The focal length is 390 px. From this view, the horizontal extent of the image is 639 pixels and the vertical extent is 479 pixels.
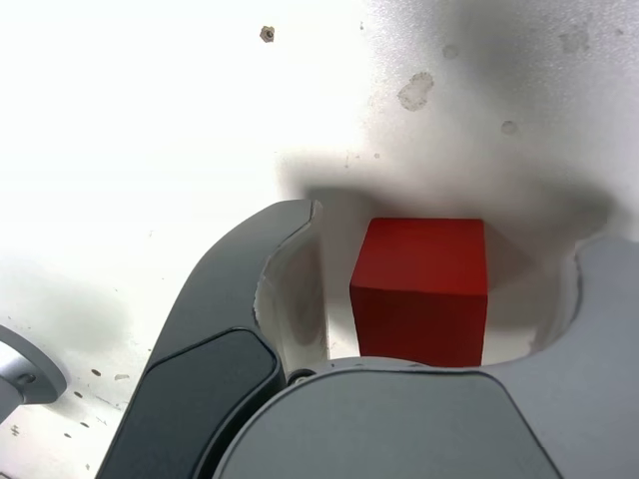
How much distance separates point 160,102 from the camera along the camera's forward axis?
0.495ft

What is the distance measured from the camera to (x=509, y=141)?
12.2 cm

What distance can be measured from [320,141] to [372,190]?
1.04 inches

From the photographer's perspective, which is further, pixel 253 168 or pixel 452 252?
pixel 253 168

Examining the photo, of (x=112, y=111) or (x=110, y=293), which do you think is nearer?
(x=112, y=111)

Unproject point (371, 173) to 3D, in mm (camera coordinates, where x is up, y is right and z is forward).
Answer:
(24, 20, 142)

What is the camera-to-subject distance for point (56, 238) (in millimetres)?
223

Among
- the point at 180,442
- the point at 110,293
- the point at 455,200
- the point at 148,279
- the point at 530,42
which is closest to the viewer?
the point at 180,442

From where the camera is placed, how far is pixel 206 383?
0.216 ft

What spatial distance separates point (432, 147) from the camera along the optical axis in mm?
130

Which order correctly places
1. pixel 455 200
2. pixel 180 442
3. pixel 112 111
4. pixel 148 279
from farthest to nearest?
pixel 148 279
pixel 112 111
pixel 455 200
pixel 180 442

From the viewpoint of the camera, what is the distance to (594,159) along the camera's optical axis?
11.8cm

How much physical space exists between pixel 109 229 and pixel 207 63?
0.114 m

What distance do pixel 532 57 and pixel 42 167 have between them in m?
0.214

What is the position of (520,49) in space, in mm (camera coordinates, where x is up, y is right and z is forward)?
(53, 57, 107)

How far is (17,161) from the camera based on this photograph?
19.5 centimetres

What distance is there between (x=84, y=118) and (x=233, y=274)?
12.8 centimetres

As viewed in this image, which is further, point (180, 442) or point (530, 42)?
point (530, 42)

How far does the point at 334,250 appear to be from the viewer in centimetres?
16.9

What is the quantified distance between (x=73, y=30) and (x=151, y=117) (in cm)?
3.9

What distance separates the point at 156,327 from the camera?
248 millimetres

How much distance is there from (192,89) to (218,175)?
3.5cm

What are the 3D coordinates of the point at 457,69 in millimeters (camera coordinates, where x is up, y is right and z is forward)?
(51, 42, 115)
